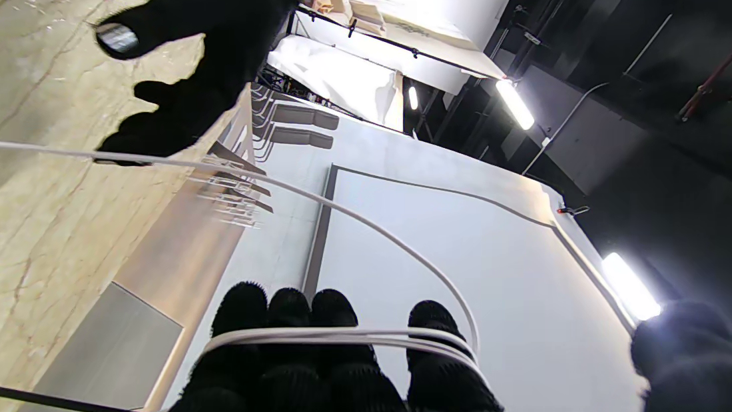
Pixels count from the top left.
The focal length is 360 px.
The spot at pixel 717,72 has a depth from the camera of 2.645 metres.
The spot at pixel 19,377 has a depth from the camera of 0.358 metres.
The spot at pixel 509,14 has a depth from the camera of 4.633 metres.
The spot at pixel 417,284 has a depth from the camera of 0.849 metres.
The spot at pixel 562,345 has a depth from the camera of 0.862 metres.
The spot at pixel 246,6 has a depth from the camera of 0.222 metres.
